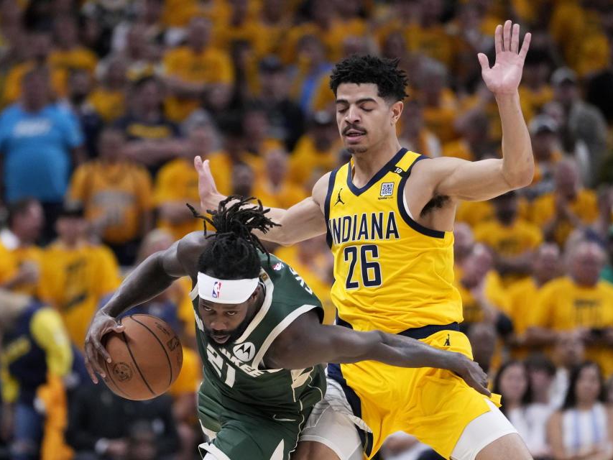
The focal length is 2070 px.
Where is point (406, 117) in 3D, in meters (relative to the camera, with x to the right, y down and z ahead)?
(0.99, -1.12, 20.51)

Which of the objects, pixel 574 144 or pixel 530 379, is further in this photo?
pixel 574 144

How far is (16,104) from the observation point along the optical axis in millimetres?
20630

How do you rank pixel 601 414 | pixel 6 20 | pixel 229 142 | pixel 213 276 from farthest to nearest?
pixel 6 20 → pixel 229 142 → pixel 601 414 → pixel 213 276

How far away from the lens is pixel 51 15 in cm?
2418

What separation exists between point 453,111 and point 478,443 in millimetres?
13031

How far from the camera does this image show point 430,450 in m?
15.1

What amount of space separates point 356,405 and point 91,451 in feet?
22.9

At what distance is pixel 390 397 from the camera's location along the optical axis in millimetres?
9802

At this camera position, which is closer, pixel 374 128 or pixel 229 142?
pixel 374 128

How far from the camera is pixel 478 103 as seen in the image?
71.4 ft

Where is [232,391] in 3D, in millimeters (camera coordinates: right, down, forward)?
(-357, 778, 9964)

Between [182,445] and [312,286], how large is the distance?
1.81 m

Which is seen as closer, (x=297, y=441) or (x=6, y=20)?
(x=297, y=441)

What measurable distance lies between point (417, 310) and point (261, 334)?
3.34 feet

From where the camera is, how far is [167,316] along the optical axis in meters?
17.3

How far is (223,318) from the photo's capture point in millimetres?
8925

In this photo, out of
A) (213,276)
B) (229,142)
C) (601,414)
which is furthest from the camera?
(229,142)

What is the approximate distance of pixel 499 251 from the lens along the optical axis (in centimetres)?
1914

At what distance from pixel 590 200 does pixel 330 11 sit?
4421mm

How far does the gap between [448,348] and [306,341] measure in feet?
3.53

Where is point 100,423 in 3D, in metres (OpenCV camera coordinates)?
(-1.66, 1.56, 16.67)

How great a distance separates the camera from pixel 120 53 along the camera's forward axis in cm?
2276
